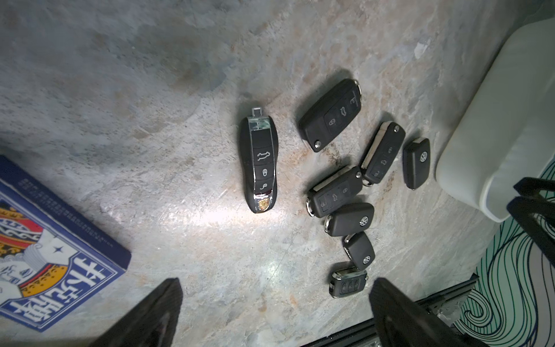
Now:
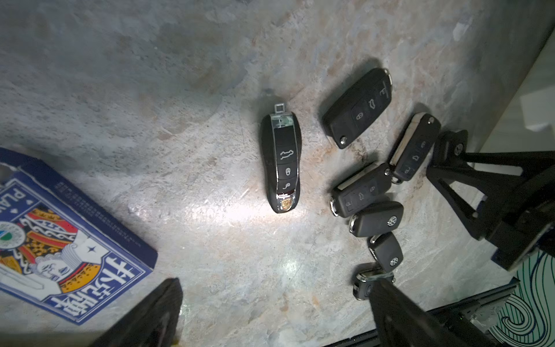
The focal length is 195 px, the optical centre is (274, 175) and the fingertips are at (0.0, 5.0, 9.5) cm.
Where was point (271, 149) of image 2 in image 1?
[248, 150]
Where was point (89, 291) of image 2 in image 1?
[53, 294]
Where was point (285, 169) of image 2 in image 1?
[262, 170]
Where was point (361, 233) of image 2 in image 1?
[335, 233]
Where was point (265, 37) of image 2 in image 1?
[243, 44]
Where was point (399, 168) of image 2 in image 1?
[369, 171]
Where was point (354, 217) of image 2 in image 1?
[329, 218]
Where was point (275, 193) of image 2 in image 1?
[252, 193]
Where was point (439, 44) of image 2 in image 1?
[402, 61]
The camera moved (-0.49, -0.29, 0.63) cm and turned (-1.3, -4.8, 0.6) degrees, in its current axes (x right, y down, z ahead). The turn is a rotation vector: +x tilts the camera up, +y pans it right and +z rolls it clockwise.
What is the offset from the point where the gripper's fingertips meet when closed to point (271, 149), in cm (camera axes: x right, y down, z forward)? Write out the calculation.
Same point in image 1: (248, 150)
Lens distortion: small
Without the rotation = (248, 150) rotated by (1.3, 4.8, -0.6) degrees = (264, 146)
Parallax in x = 264 - 271 = -7 px, too small to triangulate
Depth by eye ≈ 13.8 cm
Right of the camera = (x - centre x) × depth / focal length = (271 - 274) × 13.8 / 195 = -0.2 cm
Down from the camera = (y - centre y) × depth / focal length = (149 - 175) × 13.8 / 195 = -1.8 cm
From the fingertips = (right, down, depth) - fingertips = (-0.2, -1.8, 13.8) - (0.0, 5.0, 9.5) = (-0.2, -6.8, 4.3) cm
Between the fingers? no
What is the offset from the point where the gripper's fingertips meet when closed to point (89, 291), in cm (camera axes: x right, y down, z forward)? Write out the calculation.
Same point in image 1: (53, 294)
Lens distortion: small
Without the rotation = (53, 294) rotated by (1.3, 4.8, -0.6) degrees = (91, 281)
Parallax in y = 281 - 291 = -10 px
Pixels from centre = 281 - 175 = 106 px
Depth = (focal length × move down - pixels from centre × move ahead) / parallax = (195 × (-0.29) - 106 × 0.63) / (-10) = (-56.55 - 66.78) / (-10) = -123.33 / (-10) = 12.3 cm
Right of the camera ≈ -11.8 cm
Down from the camera ≈ 6.8 cm
From the fingertips = (right, down, depth) - fingertips = (-11.8, 6.8, 12.3) - (0.0, 5.0, 9.5) = (-11.8, 1.8, 2.8) cm
Between the fingers? no
